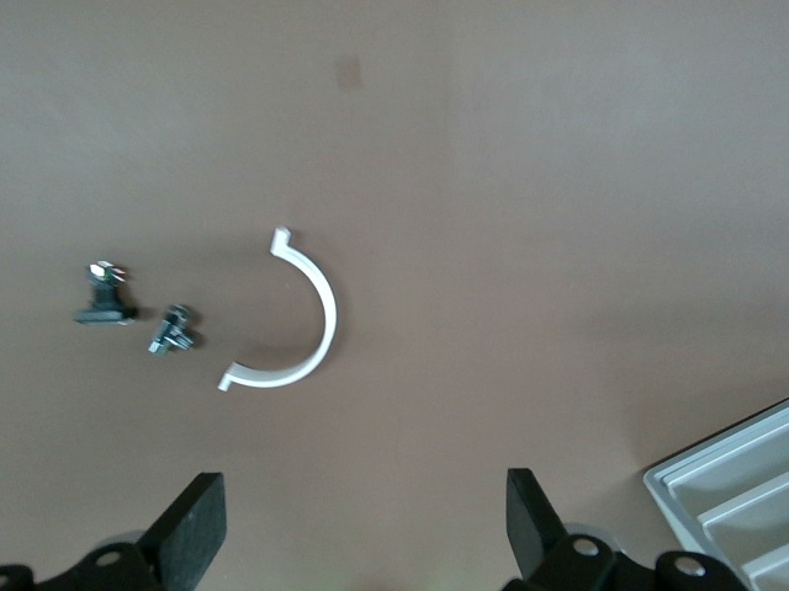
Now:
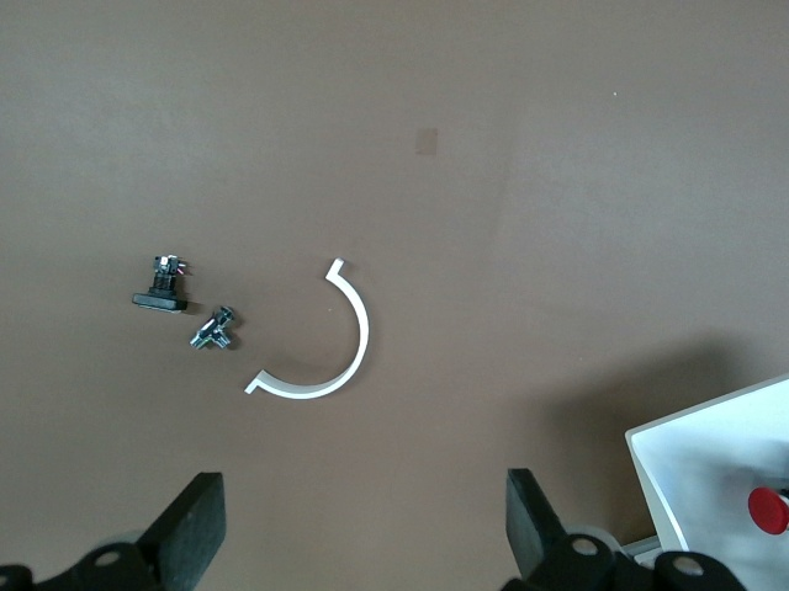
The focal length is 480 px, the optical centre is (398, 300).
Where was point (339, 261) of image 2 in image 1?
[282, 232]
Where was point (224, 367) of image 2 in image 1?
[194, 368]
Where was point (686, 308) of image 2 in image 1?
[683, 204]
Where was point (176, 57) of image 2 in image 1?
[40, 33]
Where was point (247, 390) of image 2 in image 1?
[222, 388]
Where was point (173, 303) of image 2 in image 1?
[119, 314]
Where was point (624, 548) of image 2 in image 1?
[653, 472]
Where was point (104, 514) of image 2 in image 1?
[117, 532]
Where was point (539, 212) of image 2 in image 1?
[494, 128]
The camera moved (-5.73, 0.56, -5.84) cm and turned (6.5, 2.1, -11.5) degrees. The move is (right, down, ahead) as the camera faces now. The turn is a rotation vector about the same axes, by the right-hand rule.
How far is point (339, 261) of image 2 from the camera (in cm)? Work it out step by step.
Same point in image 1: (282, 232)
Lens distortion: small
With the camera's turn undone = (282, 232) rotated by (-6.5, -2.1, 11.5) degrees = (275, 263)
Parallax in x = 275 - 339 = -64 px
Pixels from centre = 275 - 398 = -123 px
Depth = (focal length * move right - pixels from centre * move ahead) / parallax = (480 * (-5.73) - (-123) * (-5.84)) / (-64) = (-2750.4 - 718.32) / (-64) = -3468.72 / (-64) = 54.2 cm
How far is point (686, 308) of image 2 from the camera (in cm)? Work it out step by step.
Same point in image 1: (683, 204)
Lens distortion: small
With the camera's turn undone = (683, 204) rotated by (-6.5, -2.1, 11.5) degrees = (665, 316)
Parallax in x = 665 - 686 = -21 px
Pixels from centre = 665 - 398 = 267 px
Depth = (focal length * move right - pixels from centre * move ahead) / parallax = (480 * (-5.73) - 267 * (-5.84)) / (-21) = (-2750.4 - (-1559.28)) / (-21) = -1191.12 / (-21) = 56.7 cm
